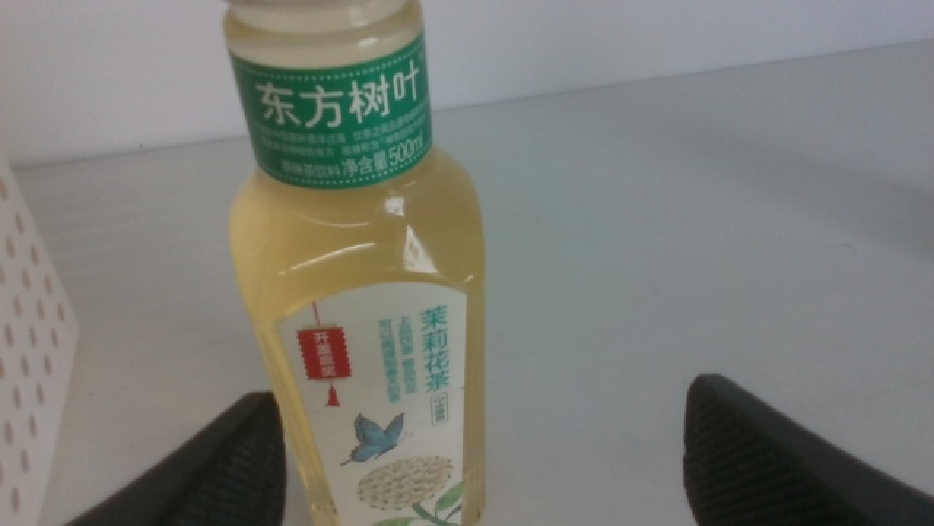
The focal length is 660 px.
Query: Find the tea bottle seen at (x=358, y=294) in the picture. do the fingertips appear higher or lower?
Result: lower
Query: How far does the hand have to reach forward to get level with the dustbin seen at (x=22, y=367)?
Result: 11.1 cm
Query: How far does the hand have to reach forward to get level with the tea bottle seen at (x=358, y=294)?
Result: 3.3 cm
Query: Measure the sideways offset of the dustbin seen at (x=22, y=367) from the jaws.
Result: 16.5 cm left
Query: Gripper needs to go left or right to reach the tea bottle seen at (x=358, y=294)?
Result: left
